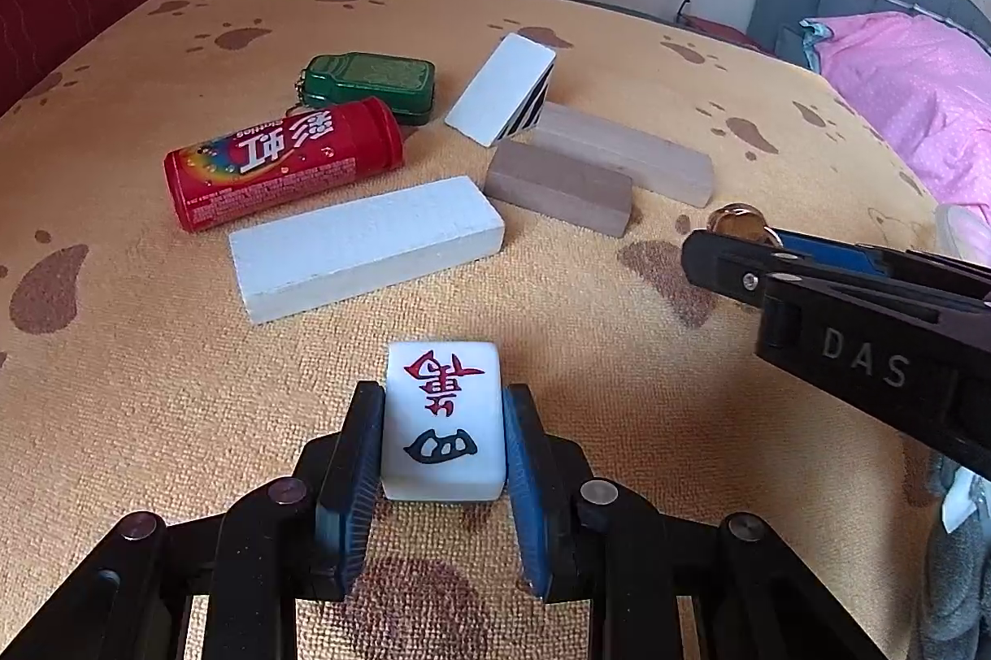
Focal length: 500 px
**Question:** How far is the white block seen at (323,255) from me, looking through this camera?
[A] 15.2 cm [B] 25.7 cm [C] 9.0 cm
**Answer:** A

**Question:** How long would the white block seen at (323,255) be if I held it up to a ruler?
[A] 8.8 cm [B] 5.0 cm
**Answer:** A

**Question:** Depth to the red can seen at (296,156), please.
[A] 17.3 cm [B] 2.7 cm [C] 9.3 cm [D] 5.0 cm
**Answer:** A

